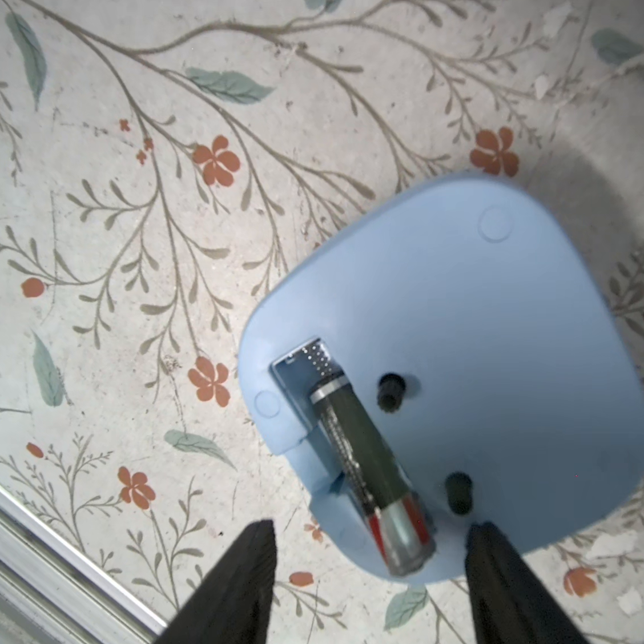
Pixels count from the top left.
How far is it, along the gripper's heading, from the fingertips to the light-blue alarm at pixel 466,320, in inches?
0.6 in
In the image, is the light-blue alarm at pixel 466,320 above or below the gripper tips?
above
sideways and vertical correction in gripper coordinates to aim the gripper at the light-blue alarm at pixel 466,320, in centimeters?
2.0 cm right, 5.0 cm up
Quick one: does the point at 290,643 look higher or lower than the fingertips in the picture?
lower
